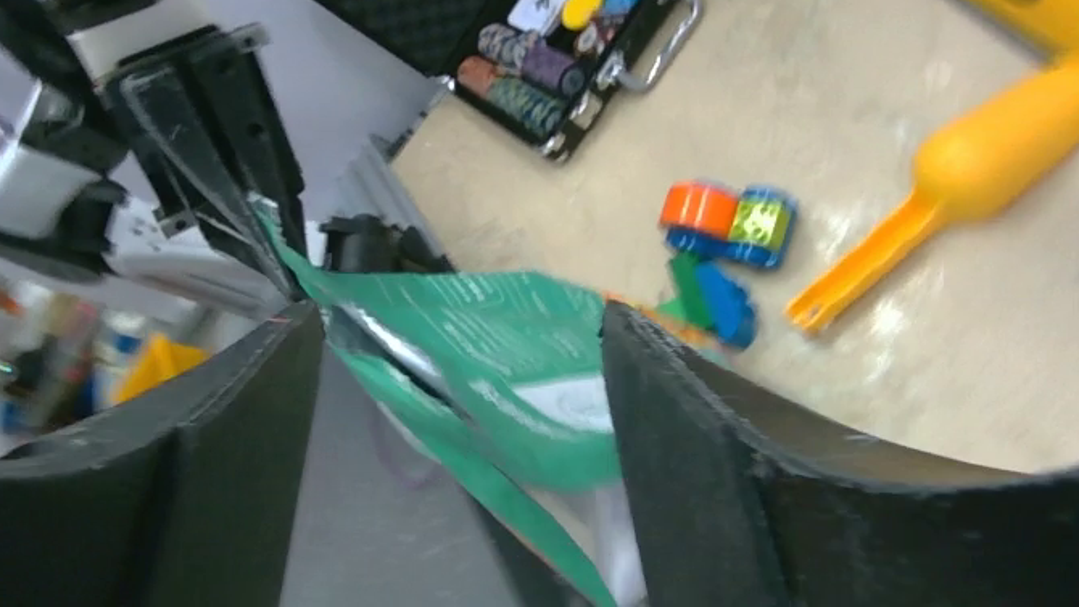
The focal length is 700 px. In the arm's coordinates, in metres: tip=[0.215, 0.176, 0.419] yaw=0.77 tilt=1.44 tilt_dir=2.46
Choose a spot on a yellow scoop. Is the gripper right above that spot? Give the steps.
Yellow scoop: at (997, 148)
Going straight down, the gripper lands at: (911, 565)
Offset right in the picture ≈ 0.125 m
Offset up in the picture ≈ 0.211 m
Picture right, in the arm's axes = (cos(yaw), sin(yaw)) = (cos(0.77), sin(0.77)) = (0.718, 0.696)
Picture up, in the arm's axes = (-sin(yaw), cos(yaw)) = (-0.696, 0.718)
Move = offset right × picture right + offset up × picture up = 0.125 × (0.718, 0.696) + 0.211 × (-0.696, 0.718) = (-0.057, 0.238) m
Target = tip + move = (0.215, 0.176) + (-0.057, 0.238) = (0.158, 0.414) m
Length of the move = √((-0.057)² + 0.238²) = 0.245 m
Lined up (within 0.02 m)? 0.245 ≥ 0.02, so no
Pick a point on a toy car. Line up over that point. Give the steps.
Toy car: at (722, 224)
Going straight down, the gripper lands at: (911, 565)
Offset right in the picture ≈ -0.043 m
Offset up in the picture ≈ 0.230 m
Picture right, in the arm's axes = (cos(yaw), sin(yaw)) = (cos(0.77), sin(0.77)) = (0.718, 0.696)
Picture up, in the arm's axes = (-sin(yaw), cos(yaw)) = (-0.696, 0.718)
Move = offset right × picture right + offset up × picture up = -0.043 × (0.718, 0.696) + 0.230 × (-0.696, 0.718) = (-0.191, 0.135) m
Target = tip + move = (0.215, 0.176) + (-0.191, 0.135) = (0.024, 0.311) m
Length of the move = √((-0.191)² + 0.135²) = 0.234 m
Already lined up (within 0.02 m)? 0.234 ≥ 0.02, so no
